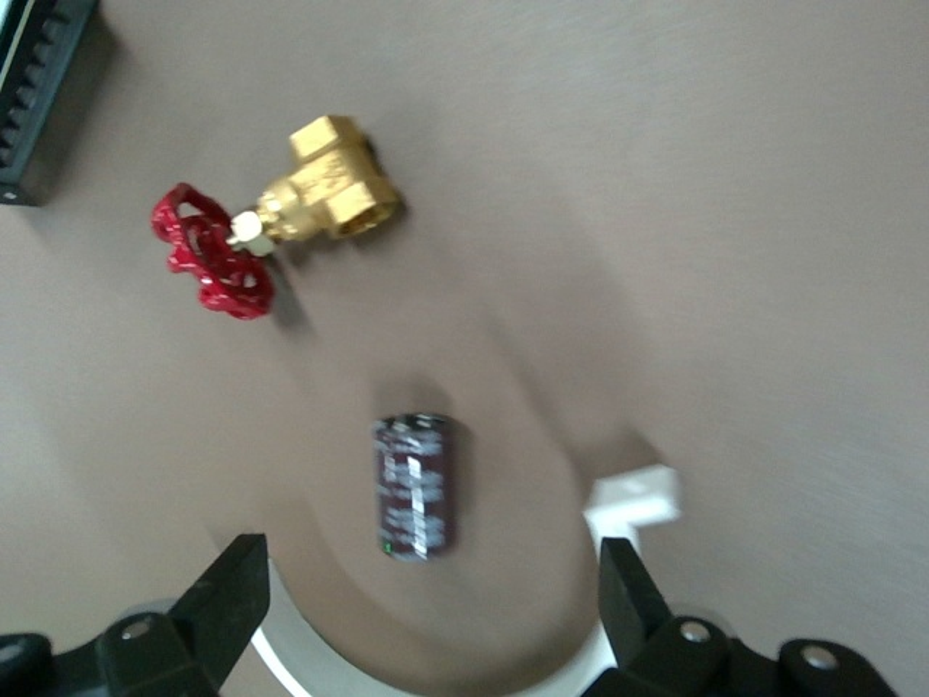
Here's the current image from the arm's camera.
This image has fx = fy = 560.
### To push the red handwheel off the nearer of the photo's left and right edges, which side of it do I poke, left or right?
right

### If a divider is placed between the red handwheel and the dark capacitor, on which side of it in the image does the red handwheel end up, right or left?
left

